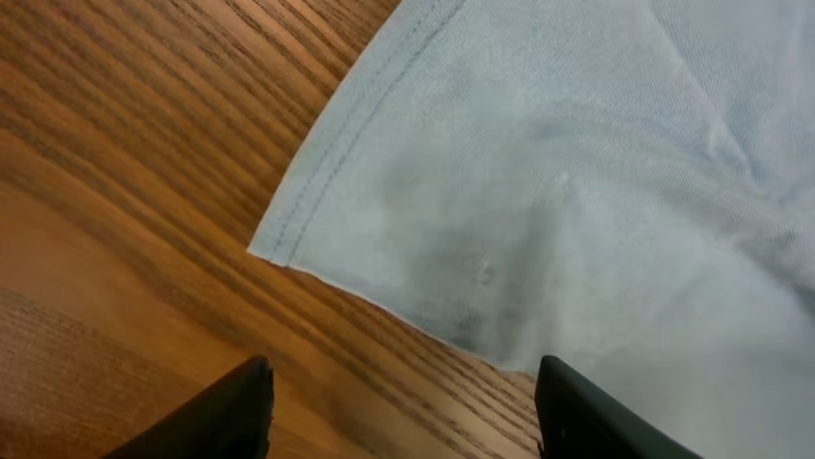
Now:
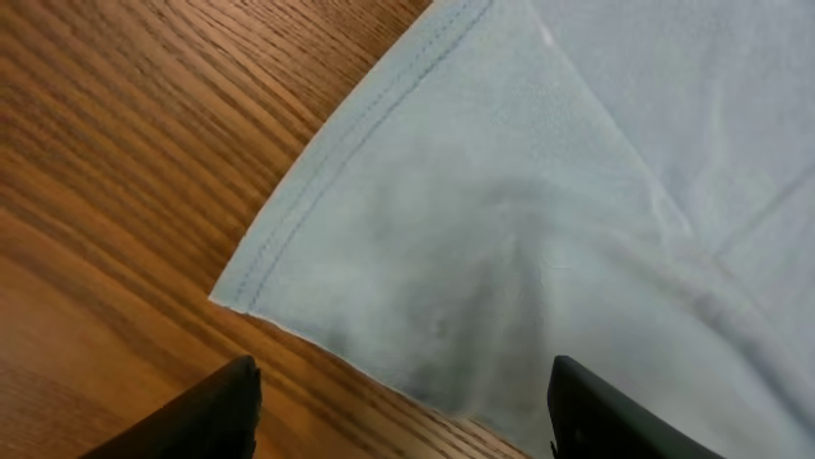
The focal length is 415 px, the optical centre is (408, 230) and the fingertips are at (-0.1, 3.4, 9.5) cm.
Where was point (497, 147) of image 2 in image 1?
[545, 78]
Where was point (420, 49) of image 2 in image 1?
out of view
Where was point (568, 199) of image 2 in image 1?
[621, 137]
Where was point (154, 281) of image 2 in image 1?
[177, 222]
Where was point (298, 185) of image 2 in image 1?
[334, 126]
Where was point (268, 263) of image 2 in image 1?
[305, 212]
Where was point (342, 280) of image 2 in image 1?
[383, 229]
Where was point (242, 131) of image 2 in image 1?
[266, 59]
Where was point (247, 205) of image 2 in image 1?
[276, 145]
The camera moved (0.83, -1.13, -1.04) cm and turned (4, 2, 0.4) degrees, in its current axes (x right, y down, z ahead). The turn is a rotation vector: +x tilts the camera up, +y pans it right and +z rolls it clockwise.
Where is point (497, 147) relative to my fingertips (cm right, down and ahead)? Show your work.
Same point in image 1: (545, 78)
Lens distortion: small
Corrected for the turn = (545, 78) rotated by (-4, -2, -0.4) degrees = (525, 111)
Parallax in y = 111 - 147 = -36 px
Pixels from centre = 111 - 230 = -119 px
Depth = (focal length * move down - pixels from centre * move ahead) / parallax = (415 * (-1.13) - (-119) * (-1.04)) / (-36) = (-468.95 - 123.76) / (-36) = -592.71 / (-36) = 16.5 cm
Right of the camera = (x - centre x) * depth / focal length = (497 - 408) * 16.5 / 415 = 3.5 cm
Down from the camera = (y - centre y) * depth / focal length = (147 - 230) * 16.5 / 415 = -3.3 cm
Offset = (right, down, depth) - fingertips = (3.5, -3.3, 16.5) - (-0.1, 3.4, 9.5) = (3.6, -6.7, 7.0) cm
Would closing now pinch that exact spot? no
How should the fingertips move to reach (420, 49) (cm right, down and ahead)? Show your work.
Same point in image 1: out of view, so can't triangulate
Estimated depth ≈ 14.8 cm
Right of the camera = (x - centre x) * depth / focal length = (420 - 408) * 14.8 / 415 = 0.4 cm
Down from the camera = (y - centre y) * depth / focal length = (49 - 230) * 14.8 / 415 = -6.5 cm
Offset = (right, down, depth) - fingertips = (0.4, -6.5, 14.8) - (-0.1, 3.4, 9.5) = (0.5, -9.9, 5.3) cm
Would closing now pinch that exact spot? no
